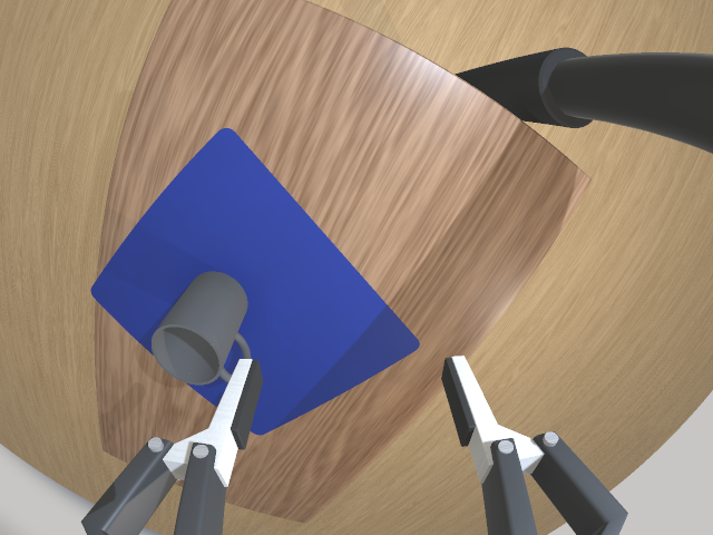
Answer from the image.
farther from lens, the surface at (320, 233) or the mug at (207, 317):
surface at (320, 233)
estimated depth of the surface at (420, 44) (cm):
101.9
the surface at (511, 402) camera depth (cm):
179.8
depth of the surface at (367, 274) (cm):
38.9
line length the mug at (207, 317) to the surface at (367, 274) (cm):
17.8
